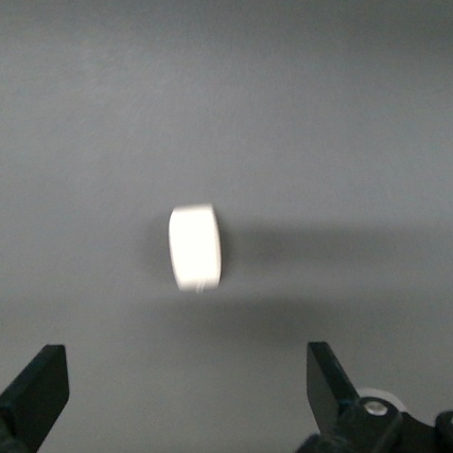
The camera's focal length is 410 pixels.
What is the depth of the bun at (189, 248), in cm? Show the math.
Physical size ≈ 4.0 cm
Edges: (169, 251), (219, 246)
Size in the image = √((219 − 169)² + (251 − 246)²) = 50 px
Distance = focal length × physical size ÷ size in the image = 410 × 4.0 ÷ 50 = 32.8 cm
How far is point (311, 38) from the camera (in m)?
0.328
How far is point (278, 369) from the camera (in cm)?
36.5
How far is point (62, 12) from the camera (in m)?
0.323
